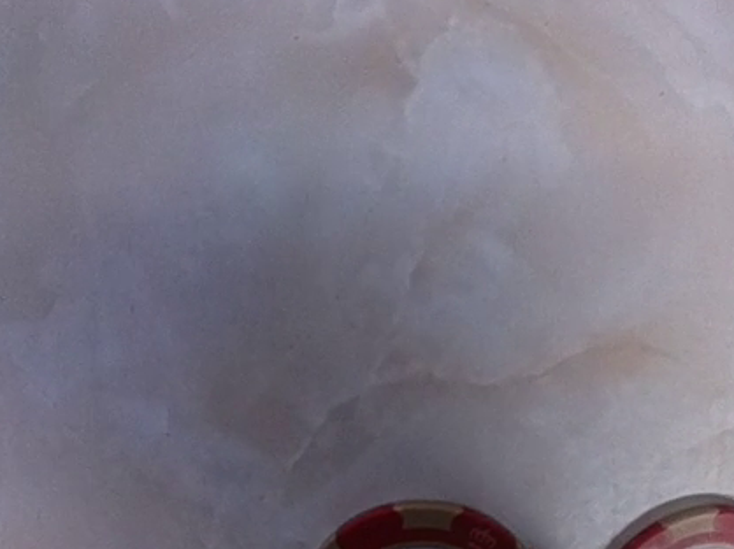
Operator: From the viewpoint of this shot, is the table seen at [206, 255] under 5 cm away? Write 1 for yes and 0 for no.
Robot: 0
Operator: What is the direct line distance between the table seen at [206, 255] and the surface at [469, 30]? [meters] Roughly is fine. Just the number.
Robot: 0.05
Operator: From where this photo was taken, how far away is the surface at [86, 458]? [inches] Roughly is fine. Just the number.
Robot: 4
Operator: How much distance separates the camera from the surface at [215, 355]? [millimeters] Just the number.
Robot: 94
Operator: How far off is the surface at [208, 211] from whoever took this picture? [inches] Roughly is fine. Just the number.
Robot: 4
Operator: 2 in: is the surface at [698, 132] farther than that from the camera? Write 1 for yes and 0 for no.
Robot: 1
